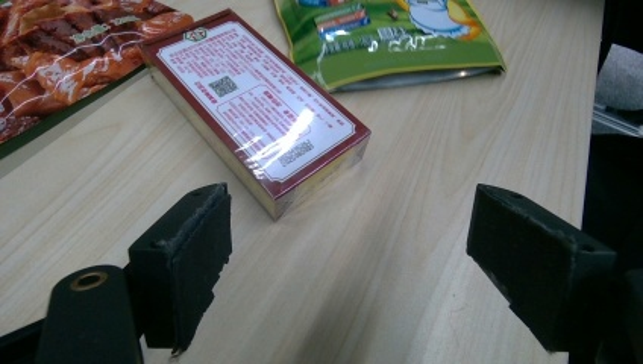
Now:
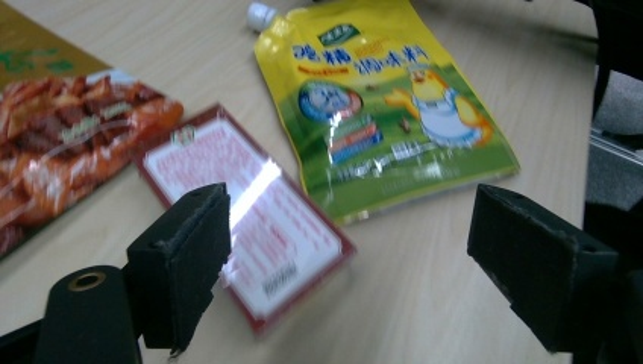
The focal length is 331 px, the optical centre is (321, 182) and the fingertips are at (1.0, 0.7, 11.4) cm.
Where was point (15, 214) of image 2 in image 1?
[30, 104]
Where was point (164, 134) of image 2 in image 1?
[176, 32]
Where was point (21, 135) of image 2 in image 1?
[32, 34]
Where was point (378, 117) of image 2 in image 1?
[368, 6]
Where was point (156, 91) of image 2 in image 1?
[166, 6]
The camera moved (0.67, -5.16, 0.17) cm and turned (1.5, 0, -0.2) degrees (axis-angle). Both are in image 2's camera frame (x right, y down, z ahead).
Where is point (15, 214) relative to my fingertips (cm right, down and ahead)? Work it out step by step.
In image 1: (30, 104)
Lens distortion: small
With the camera's turn undone = (30, 104) rotated by (-1.5, 0, 0.2) degrees = (32, 112)
Parallax in y = 112 - 214 = -102 px
Pixels from centre = 112 - 182 = -70 px
Depth = (focal length * move down - pixels from centre * move ahead) / parallax = (331 * (-5.16) - (-70) * 0.17) / (-102) = (-1707.96 - (-11.9)) / (-102) = -1696.06 / (-102) = 16.6 cm
Right of the camera ≈ -15.5 cm
Down from the camera ≈ 1.7 cm
Offset = (right, down, depth) - fingertips = (-15.5, 1.7, 16.6) - (1.0, 0.7, 11.4) = (-16.5, 1.0, 5.2) cm
Between the fingers? no
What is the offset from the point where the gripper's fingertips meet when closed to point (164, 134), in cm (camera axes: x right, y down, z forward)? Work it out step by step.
In image 1: (176, 32)
Lens distortion: small
With the camera's turn undone = (176, 32) rotated by (-1.5, 0, 0.2) degrees = (178, 42)
Parallax in y = 42 - 134 = -92 px
Pixels from centre = 42 - 182 = -140 px
Depth = (focal length * move down - pixels from centre * move ahead) / parallax = (331 * (-5.16) - (-140) * 0.17) / (-92) = (-1707.96 - (-23.8)) / (-92) = -1684.16 / (-92) = 18.3 cm
Right of the camera = (x - centre x) * depth / focal length = (164 - 321) * 18.3 / 331 = -8.7 cm
Down from the camera = (y - centre y) * depth / focal length = (134 - 182) * 18.3 / 331 = -2.7 cm
Offset = (right, down, depth) - fingertips = (-8.7, -2.7, 18.3) - (1.0, 0.7, 11.4) = (-9.7, -3.4, 6.9) cm
Between the fingers? no
